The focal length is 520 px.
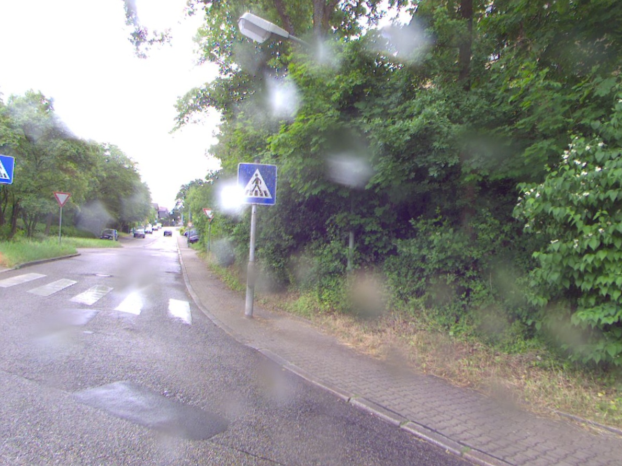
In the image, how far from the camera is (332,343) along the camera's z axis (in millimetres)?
8811

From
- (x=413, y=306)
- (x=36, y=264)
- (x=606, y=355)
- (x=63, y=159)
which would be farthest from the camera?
(x=63, y=159)

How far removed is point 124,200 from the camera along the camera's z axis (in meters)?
66.0

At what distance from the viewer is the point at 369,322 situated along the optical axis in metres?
9.74

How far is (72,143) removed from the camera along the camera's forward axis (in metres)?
20.3

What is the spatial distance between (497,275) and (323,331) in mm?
3292

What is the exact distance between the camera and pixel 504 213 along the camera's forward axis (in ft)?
32.1

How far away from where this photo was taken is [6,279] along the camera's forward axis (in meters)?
13.0

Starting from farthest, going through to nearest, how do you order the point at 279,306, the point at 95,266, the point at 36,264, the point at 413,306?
the point at 95,266 > the point at 36,264 > the point at 279,306 > the point at 413,306

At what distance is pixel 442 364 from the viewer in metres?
7.28

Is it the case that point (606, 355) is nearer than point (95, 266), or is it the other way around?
point (606, 355)

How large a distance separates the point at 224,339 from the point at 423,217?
4.77 metres

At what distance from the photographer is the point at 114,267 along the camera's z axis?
71.1 ft

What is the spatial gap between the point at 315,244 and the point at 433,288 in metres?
3.53

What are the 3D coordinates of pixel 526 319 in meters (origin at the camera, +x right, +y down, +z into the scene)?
(3.17, 1.24, 7.52)

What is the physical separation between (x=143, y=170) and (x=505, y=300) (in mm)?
70901

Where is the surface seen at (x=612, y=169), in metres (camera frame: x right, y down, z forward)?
(3.40, -0.69, 5.88)

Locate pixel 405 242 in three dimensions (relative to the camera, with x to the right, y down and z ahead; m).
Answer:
(2.06, 0.20, 11.29)

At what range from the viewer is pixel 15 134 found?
18.3 metres

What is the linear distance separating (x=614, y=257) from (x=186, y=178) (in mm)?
25825

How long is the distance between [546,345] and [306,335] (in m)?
4.05

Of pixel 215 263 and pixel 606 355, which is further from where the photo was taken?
pixel 215 263

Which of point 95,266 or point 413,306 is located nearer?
point 413,306
